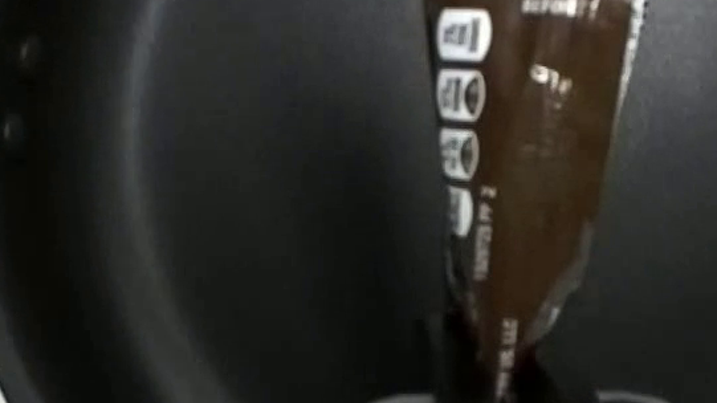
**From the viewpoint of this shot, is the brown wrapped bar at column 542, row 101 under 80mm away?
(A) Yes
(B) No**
B

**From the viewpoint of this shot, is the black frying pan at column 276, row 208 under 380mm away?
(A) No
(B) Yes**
B

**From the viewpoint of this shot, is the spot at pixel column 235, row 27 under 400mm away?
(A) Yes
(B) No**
A

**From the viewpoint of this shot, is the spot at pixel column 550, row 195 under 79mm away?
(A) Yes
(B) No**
B

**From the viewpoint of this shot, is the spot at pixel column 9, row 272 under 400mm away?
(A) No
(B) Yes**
B

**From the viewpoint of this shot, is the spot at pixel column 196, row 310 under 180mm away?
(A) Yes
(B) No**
B

